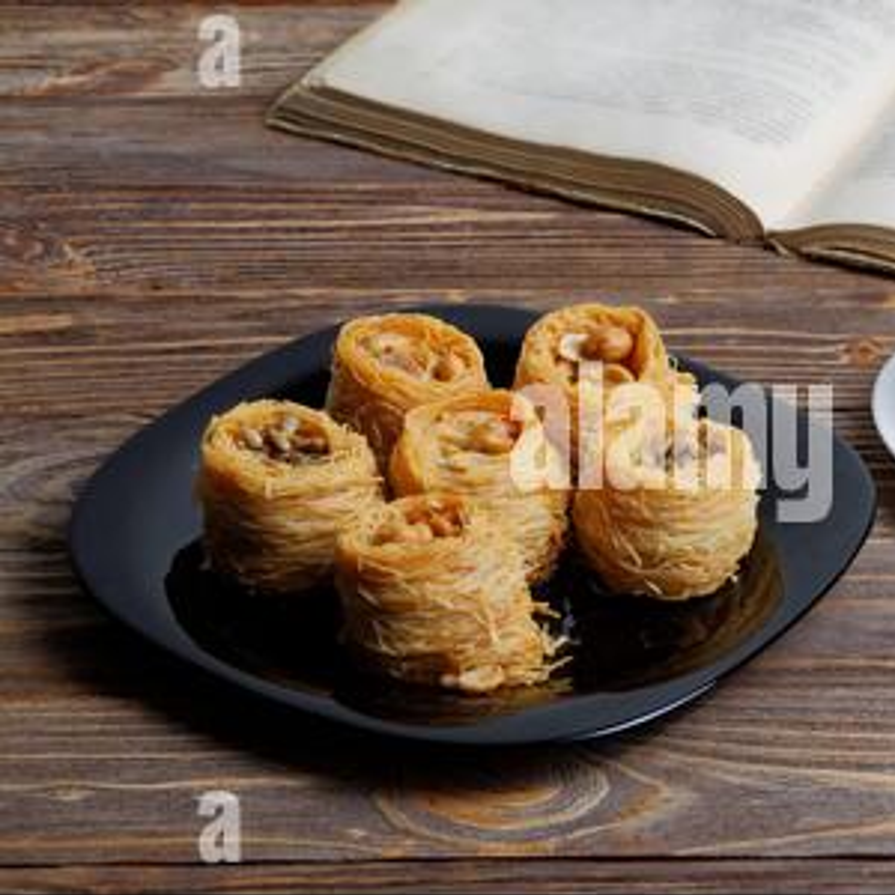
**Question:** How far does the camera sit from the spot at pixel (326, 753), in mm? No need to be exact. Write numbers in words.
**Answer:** Nine hundred sixty-two millimetres

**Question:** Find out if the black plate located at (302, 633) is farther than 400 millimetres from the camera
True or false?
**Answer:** True

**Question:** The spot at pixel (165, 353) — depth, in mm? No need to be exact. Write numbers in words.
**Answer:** One thousand one hundred thirty-seven millimetres

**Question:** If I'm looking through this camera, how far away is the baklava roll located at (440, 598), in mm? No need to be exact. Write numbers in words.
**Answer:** Nine hundred forty-six millimetres

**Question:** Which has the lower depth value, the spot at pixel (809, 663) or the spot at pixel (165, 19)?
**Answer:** The spot at pixel (809, 663)

